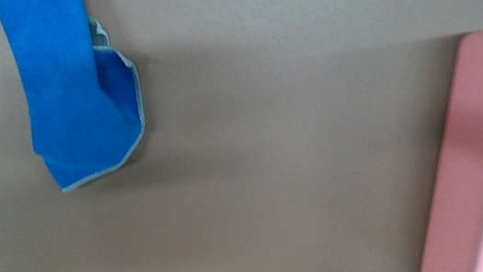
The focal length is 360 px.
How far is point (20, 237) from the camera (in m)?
0.474
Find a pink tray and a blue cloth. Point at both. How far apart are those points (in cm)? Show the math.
Pink tray: at (454, 260), depth ≈ 37.8 cm
Blue cloth: at (82, 89), depth ≈ 36.7 cm
Gap across the image ≈ 43.3 cm
Depth gap = 37.8 - 36.7 = 1.1 cm
Total distance = sqrt(gap across the image^2 + depth gap^2) = sqrt(43.3^2 + 1.1^2) = 43.3 cm
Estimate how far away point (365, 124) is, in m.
0.390
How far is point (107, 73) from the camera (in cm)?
38.0
